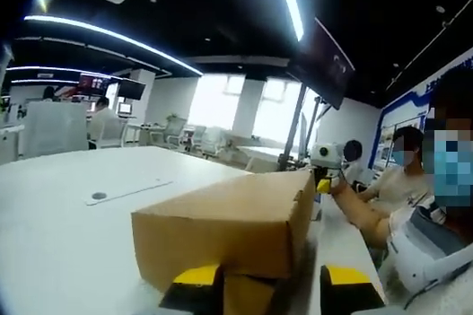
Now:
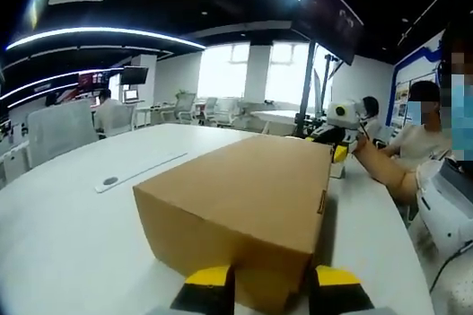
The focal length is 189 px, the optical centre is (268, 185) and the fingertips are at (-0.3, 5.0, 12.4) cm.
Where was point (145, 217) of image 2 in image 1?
[138, 238]
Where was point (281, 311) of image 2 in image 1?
out of view
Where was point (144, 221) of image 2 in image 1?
[136, 242]
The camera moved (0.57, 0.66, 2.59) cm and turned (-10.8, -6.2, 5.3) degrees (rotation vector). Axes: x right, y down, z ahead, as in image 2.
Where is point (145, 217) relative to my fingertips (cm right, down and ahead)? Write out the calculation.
In image 1: (138, 238)
Lens distortion: too large to triangulate
Estimated depth ≈ 14.1 cm
Right of the camera ≈ -10.9 cm
Down from the camera ≈ 2.9 cm
Offset = (right, down, depth) − fingertips = (-10.9, 2.9, 14.1) − (-0.3, 5.0, 12.4) = (-10.6, -2.1, 1.7) cm
Between the fingers? no
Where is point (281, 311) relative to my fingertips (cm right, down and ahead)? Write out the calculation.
In image 1: out of view, so can't triangulate
Estimated depth ≈ 13.1 cm
Right of the camera ≈ 1.1 cm
Down from the camera ≈ 10.5 cm
Offset = (right, down, depth) − fingertips = (1.1, 10.5, 13.1) − (-0.3, 5.0, 12.4) = (1.4, 5.5, 0.7) cm
Between the fingers? no
